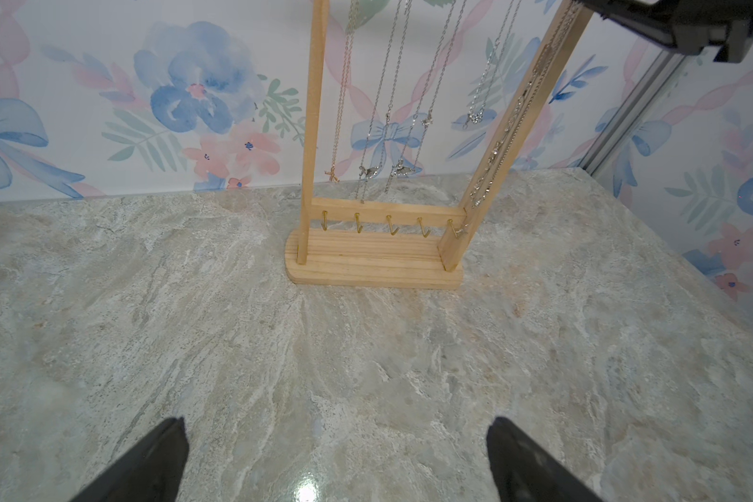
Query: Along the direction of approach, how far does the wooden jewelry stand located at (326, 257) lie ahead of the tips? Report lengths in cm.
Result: approximately 32.4 centimetres
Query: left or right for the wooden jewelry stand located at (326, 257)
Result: left
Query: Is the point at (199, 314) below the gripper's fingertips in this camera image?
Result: no
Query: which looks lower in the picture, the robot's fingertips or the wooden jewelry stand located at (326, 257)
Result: the robot's fingertips
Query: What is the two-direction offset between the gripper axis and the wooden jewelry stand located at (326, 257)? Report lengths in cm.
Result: 1.5 centimetres left / 11.9 centimetres down
